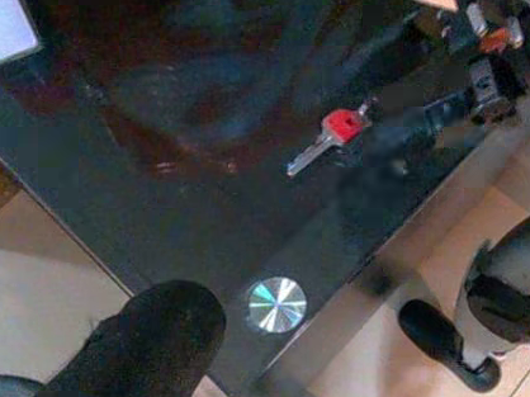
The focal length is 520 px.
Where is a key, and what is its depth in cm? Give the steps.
Pixel: (342, 123)
Opposite edges: (287, 170), (360, 110)
Apparent size = sqrt((360 - 287)^2 + (170 - 110)^2) = 94 px
Real size: about 5.5 cm
Distance = focal length * real size / apparent size = 520 * 5.5 / 94 = 30.4 cm
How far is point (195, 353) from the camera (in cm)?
8.9
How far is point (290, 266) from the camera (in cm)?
27.1
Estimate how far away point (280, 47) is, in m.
0.31
